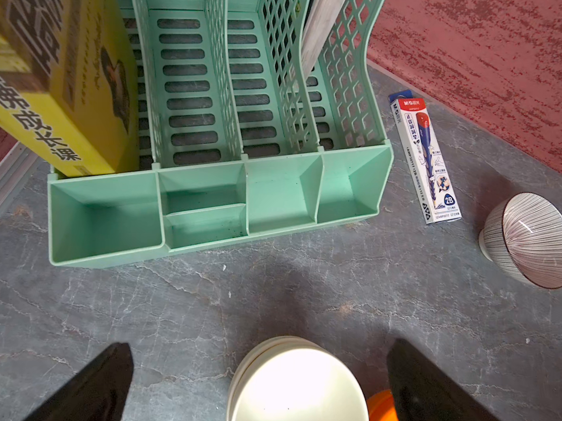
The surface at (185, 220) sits 10.8 inches from the camera.
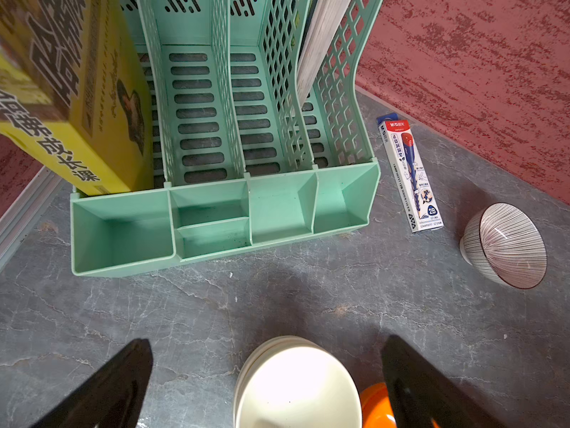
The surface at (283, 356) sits 8.4 inches from the camera.
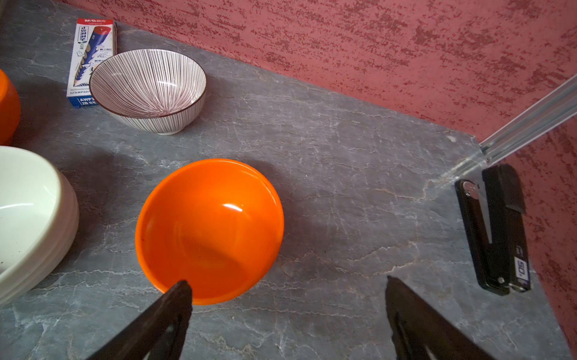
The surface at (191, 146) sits 10.4 inches from the camera.
